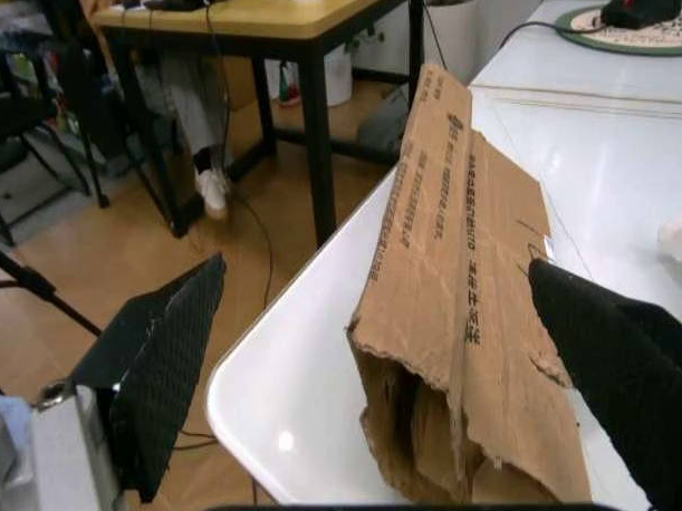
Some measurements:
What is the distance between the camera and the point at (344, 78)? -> 2.47 m
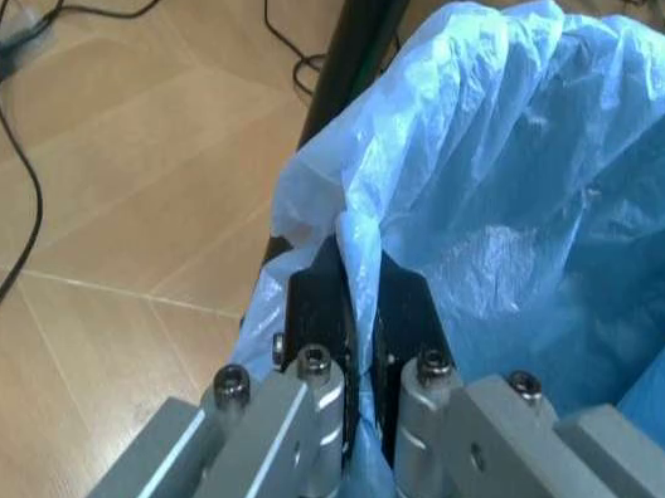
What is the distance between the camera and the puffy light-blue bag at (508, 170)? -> 0.18 m
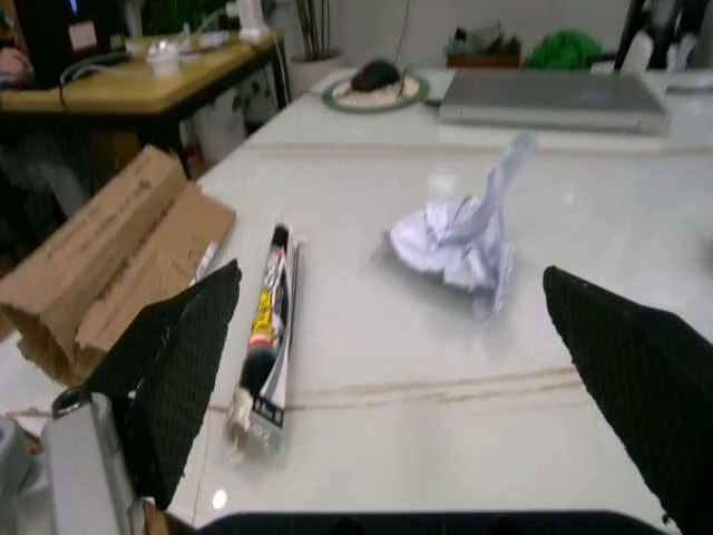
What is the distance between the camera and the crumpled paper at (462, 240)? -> 0.32 m
